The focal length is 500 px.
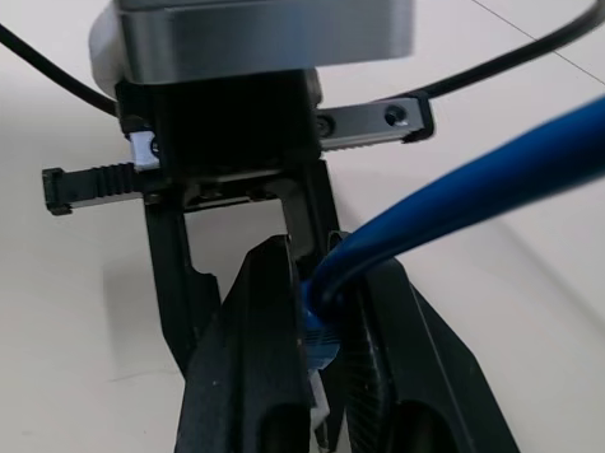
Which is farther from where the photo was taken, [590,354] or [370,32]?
[590,354]

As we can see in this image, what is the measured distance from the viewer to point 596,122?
44 millimetres

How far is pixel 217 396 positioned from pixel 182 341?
0.183 feet

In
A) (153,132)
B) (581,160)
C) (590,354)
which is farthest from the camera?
(590,354)

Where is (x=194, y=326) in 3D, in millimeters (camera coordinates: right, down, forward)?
(-25, 23, 115)

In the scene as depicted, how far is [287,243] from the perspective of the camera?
8.4cm

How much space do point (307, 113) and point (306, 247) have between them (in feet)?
0.111

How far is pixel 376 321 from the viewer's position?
69 millimetres

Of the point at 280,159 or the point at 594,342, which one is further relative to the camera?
the point at 594,342

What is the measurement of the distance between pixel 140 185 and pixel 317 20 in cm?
6.1

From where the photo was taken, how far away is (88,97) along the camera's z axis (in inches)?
7.74

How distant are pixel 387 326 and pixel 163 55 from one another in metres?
0.051

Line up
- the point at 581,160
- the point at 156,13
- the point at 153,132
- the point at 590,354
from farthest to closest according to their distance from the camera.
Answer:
the point at 590,354, the point at 153,132, the point at 156,13, the point at 581,160

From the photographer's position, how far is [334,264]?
72 millimetres

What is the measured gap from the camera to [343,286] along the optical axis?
75 mm

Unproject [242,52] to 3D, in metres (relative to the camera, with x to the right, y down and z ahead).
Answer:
(-0.009, -0.027, 0.076)

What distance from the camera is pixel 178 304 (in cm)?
11.6

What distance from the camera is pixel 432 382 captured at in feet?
0.209

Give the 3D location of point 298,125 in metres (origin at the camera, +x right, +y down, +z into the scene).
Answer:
(-0.001, -0.023, 0.114)

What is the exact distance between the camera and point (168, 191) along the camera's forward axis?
117 mm

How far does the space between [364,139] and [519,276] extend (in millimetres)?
117

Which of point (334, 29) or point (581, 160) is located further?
point (334, 29)

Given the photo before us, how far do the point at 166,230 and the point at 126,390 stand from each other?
0.067 metres
